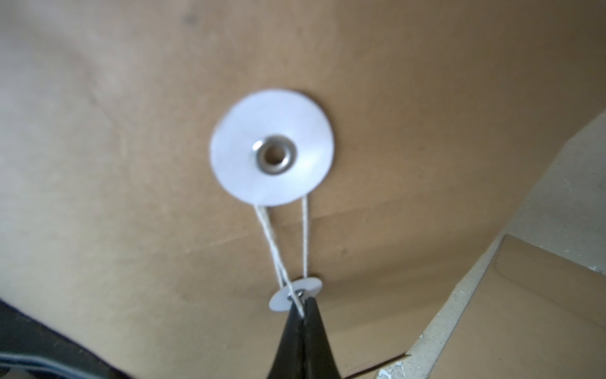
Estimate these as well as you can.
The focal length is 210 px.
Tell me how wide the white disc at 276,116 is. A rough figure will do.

30mm

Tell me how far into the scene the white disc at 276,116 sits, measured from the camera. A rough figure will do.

48mm

